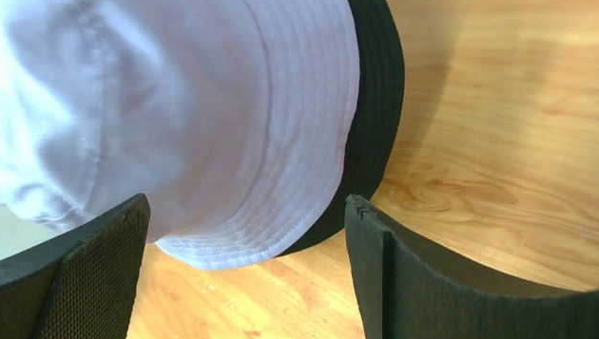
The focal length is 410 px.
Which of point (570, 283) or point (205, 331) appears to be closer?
point (570, 283)

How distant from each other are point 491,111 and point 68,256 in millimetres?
250

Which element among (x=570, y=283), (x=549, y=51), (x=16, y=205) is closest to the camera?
(x=16, y=205)

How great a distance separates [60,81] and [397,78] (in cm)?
16.5

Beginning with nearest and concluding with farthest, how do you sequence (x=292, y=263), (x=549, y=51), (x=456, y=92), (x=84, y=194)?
(x=84, y=194), (x=549, y=51), (x=456, y=92), (x=292, y=263)

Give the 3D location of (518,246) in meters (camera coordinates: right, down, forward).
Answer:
(0.121, 0.042, 0.238)

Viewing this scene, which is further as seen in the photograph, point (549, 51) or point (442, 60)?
point (442, 60)

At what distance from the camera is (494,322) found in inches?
2.27

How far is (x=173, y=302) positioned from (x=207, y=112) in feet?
1.142

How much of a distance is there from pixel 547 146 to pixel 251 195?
0.546 feet

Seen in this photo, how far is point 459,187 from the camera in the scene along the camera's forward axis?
26.6 centimetres

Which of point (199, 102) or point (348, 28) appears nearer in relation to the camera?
point (199, 102)

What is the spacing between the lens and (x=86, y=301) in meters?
0.093

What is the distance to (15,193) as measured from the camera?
0.178m

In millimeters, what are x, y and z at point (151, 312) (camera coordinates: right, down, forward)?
(-177, 172, 481)

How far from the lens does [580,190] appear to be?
224 millimetres

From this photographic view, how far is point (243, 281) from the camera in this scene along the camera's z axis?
0.382 m

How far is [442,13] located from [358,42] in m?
0.120

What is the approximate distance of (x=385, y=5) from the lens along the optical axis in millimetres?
215

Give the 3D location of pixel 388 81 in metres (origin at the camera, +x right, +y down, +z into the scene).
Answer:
(0.047, -0.048, 0.223)

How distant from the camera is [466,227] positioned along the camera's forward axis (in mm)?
259

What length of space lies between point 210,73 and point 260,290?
0.805 feet

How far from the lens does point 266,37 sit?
19.4cm
